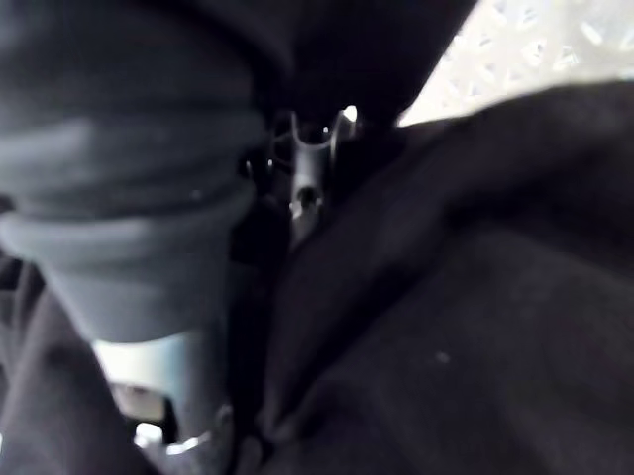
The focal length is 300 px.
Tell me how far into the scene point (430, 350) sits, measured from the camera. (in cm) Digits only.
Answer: 7.9
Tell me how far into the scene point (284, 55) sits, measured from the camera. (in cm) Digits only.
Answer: 5.0
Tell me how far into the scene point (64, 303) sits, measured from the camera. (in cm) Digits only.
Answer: 5.7
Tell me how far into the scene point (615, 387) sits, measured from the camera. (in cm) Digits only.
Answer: 6.7
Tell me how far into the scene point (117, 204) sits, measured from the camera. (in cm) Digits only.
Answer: 4.8
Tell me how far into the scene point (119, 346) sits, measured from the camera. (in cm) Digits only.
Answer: 6.1
